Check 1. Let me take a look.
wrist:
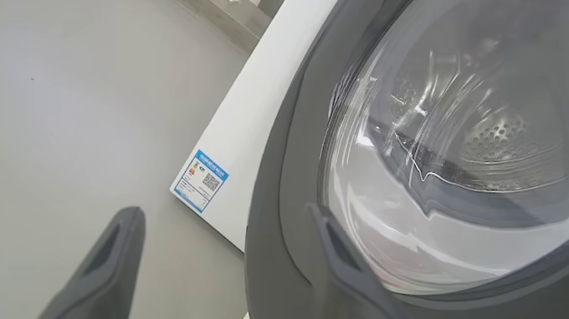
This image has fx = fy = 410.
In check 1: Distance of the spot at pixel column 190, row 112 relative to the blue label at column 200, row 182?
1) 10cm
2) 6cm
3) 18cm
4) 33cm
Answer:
4
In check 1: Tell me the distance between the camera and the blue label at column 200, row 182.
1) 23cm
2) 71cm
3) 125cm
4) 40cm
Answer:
2
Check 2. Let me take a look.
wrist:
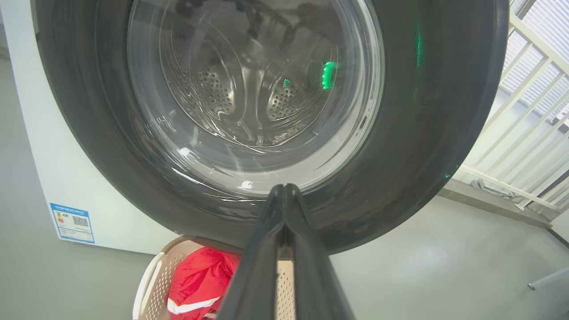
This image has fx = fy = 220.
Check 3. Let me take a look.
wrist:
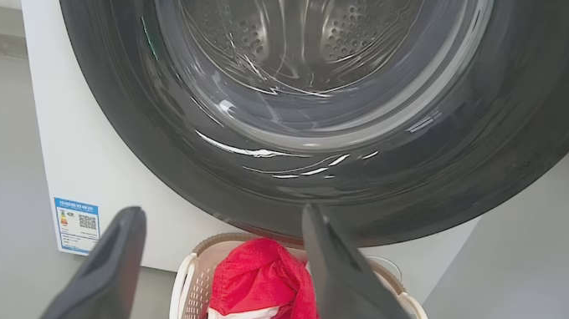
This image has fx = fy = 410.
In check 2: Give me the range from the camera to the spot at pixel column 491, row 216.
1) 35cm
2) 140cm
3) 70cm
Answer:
2
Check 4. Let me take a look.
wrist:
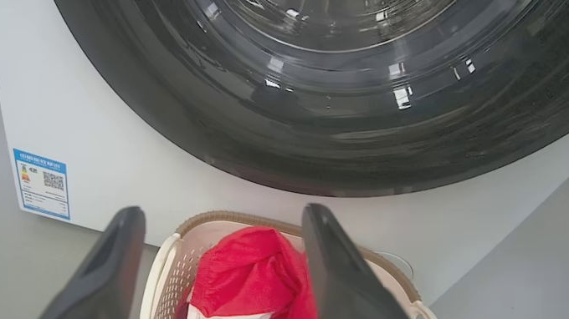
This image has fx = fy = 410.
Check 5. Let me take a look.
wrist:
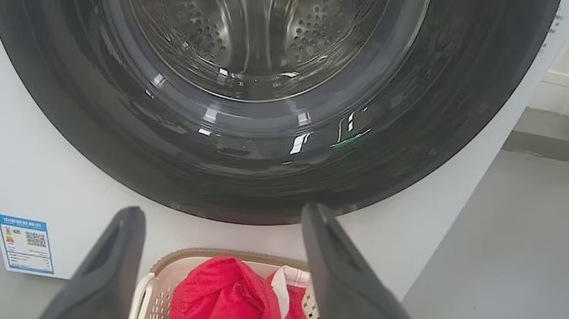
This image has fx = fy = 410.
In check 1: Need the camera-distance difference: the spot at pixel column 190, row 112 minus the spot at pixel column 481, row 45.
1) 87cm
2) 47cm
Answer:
2
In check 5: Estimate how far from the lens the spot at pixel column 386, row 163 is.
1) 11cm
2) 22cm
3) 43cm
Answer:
3
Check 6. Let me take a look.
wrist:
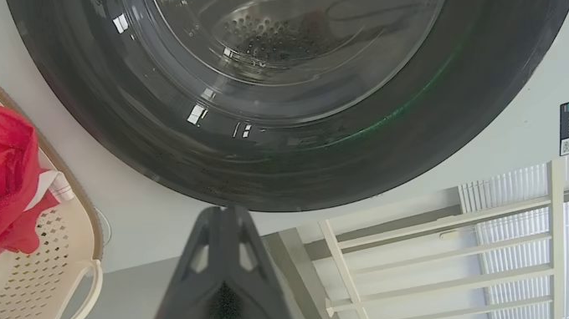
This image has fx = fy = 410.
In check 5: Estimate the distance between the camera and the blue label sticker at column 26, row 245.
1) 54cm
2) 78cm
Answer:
1
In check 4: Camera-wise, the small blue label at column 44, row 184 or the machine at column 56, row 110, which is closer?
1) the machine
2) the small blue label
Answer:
1
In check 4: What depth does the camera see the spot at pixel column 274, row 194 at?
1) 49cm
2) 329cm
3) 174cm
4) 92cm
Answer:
1
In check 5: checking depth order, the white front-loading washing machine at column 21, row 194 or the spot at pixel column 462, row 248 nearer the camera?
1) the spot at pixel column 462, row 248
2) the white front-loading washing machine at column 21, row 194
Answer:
2
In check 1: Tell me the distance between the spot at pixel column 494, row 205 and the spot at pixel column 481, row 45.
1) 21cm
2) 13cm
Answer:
1
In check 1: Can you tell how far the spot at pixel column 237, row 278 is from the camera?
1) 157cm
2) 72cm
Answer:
2
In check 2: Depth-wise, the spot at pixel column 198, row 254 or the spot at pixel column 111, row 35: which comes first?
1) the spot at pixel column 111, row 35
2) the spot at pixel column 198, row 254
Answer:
1
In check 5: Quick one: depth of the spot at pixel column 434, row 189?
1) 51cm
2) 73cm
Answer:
1
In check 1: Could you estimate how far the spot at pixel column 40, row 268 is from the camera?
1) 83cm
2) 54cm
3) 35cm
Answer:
2
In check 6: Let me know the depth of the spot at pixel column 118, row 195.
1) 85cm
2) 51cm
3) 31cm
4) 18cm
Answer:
2
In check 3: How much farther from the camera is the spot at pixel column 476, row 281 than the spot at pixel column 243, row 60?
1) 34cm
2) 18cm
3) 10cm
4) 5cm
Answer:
1
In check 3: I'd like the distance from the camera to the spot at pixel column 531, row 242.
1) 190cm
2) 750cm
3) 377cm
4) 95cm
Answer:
4
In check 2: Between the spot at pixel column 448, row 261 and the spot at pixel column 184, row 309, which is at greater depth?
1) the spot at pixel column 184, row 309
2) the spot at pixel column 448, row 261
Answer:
2
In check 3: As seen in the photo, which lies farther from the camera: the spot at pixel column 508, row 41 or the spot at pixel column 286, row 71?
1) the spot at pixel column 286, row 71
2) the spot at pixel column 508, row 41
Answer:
1
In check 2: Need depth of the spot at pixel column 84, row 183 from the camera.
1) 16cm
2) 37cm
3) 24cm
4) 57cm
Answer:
2
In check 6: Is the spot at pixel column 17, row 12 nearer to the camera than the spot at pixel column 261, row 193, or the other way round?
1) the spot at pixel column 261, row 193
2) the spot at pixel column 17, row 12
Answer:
2
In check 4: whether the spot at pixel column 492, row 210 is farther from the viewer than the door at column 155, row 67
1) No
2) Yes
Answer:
2
